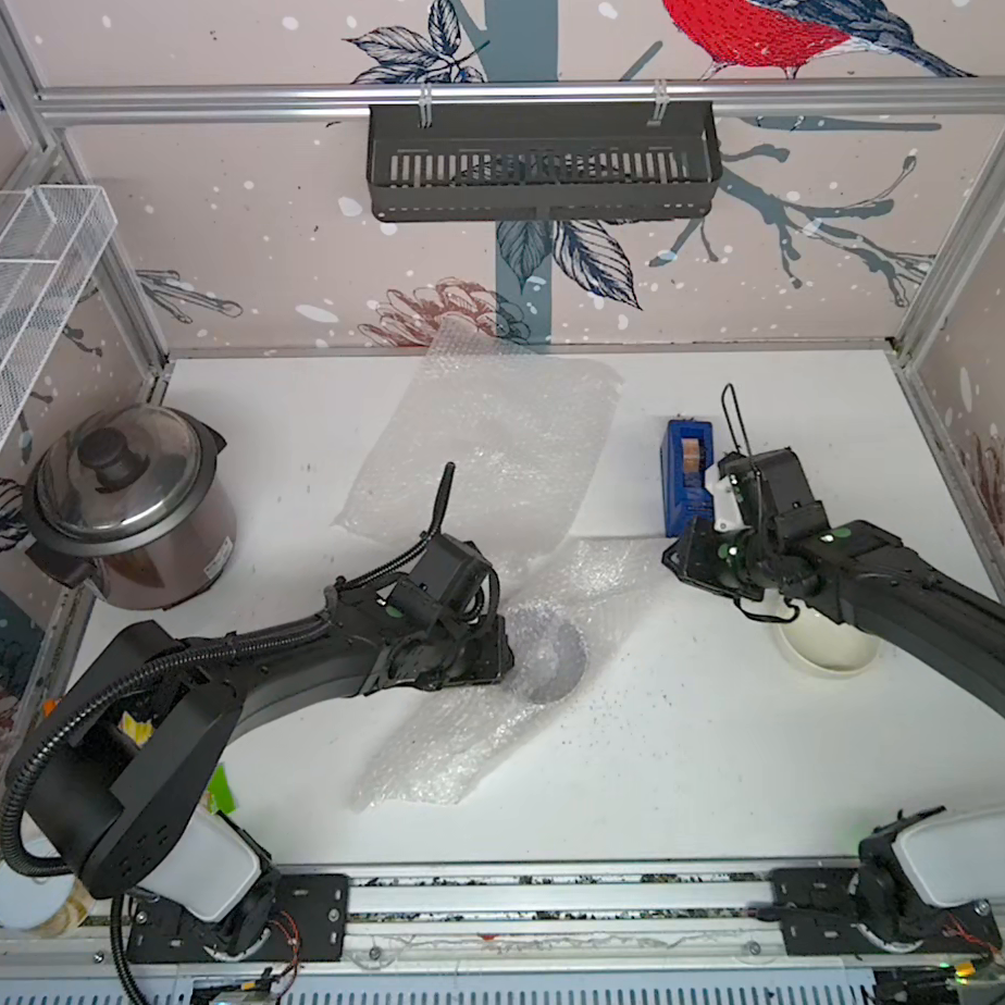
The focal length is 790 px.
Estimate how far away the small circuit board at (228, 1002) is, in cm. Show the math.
Physical size ≈ 7.9 cm
Opposite edges: (187, 1002), (270, 1002)
Size in the image = 270 - 187 = 83 px
Distance from the camera = focal length × physical size / size in the image = 790 × 7.9 / 83 = 75.2 cm
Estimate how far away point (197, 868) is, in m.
0.571
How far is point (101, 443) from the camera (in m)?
0.852
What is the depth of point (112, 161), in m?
1.034
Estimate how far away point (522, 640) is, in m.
0.884
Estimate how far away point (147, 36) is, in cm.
90.9
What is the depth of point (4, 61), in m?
0.892
